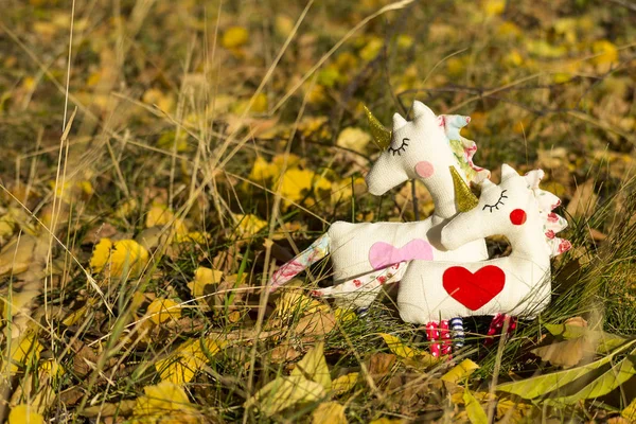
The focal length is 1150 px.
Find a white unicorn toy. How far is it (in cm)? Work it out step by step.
Pixel: (400, 240)
Opposite edges: (334, 293), (467, 119)
Apparent size = sqrt((467 - 334)^2 + (293 - 119)^2) = 219 px
Physical size ≈ 22.9 cm
Distance from the camera = focal length * physical size / apparent size = 1150 * 22.9 / 219 = 120.3 cm
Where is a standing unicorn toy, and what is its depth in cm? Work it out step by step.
Pixel: (492, 275)
Opposite edges: (407, 321), (558, 198)
Apparent size = sqrt((558 - 407)^2 + (321 - 198)^2) = 195 px
Physical size ≈ 19.6 cm
Distance from the camera = focal length * physical size / apparent size = 1150 * 19.6 / 195 = 115.6 cm
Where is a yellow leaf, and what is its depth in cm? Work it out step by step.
Pixel: (550, 380)
Opposite edges: (498, 390), (613, 357)
Apparent size = sqrt((613 - 498)^2 + (390 - 357)^2) = 120 px
Physical size ≈ 11.8 cm
Distance from the camera = focal length * physical size / apparent size = 1150 * 11.8 / 120 = 113.1 cm
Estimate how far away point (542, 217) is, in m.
1.170
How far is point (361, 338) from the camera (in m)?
1.215
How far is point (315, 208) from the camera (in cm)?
149.1
